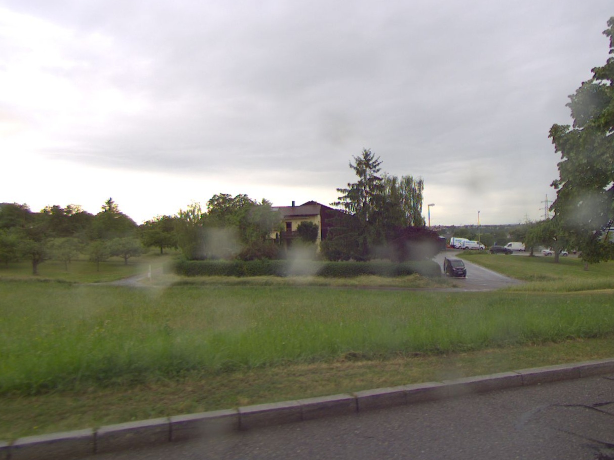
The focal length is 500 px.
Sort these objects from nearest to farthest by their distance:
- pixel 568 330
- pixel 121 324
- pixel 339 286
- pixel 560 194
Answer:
1. pixel 568 330
2. pixel 121 324
3. pixel 560 194
4. pixel 339 286

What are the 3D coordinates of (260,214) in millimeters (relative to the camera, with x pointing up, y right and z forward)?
(1757, -5461, 61181)

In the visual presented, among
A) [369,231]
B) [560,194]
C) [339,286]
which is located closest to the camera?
[560,194]

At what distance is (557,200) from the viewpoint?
14.9m

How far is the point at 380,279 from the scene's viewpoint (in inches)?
1887

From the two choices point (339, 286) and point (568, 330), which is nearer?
point (568, 330)

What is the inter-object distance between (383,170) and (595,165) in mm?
52695

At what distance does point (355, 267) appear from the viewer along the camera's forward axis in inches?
2128

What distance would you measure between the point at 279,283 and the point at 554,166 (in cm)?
3035

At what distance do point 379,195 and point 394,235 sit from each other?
15.3ft

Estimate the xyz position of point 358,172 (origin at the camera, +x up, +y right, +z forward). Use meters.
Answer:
(6.39, 6.04, 57.52)

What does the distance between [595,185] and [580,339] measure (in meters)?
8.49

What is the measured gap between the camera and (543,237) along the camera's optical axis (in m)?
76.0

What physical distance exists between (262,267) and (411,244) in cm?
1670

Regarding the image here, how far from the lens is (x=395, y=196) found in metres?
64.3

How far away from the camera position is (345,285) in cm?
4195

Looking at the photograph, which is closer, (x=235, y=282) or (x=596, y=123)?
(x=596, y=123)

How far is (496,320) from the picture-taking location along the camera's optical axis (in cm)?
695

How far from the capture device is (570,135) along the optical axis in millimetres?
14349

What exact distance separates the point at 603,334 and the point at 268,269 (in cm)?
4926

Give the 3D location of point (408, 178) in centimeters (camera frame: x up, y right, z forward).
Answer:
(642, 1340, 6465)

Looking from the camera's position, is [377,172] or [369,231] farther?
[377,172]

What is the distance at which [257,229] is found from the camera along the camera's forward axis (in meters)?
61.3
